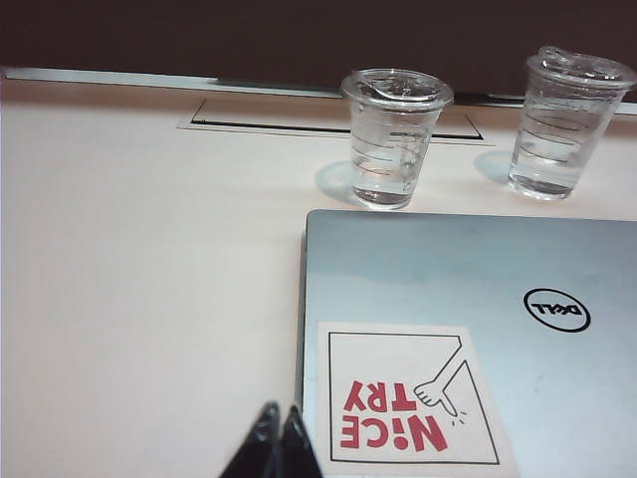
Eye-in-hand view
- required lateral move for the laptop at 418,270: right
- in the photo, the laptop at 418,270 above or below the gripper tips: above
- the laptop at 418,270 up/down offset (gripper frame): down by 9.3 cm
